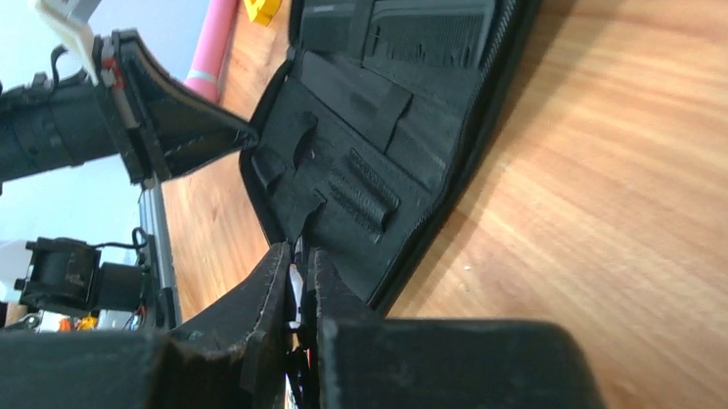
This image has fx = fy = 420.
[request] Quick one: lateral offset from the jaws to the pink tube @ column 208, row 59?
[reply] 12.7 cm left
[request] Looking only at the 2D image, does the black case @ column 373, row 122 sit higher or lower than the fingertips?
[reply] Higher
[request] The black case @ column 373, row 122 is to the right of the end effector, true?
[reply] Yep
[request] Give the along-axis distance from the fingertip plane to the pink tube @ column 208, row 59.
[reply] Roughly 37.3 cm
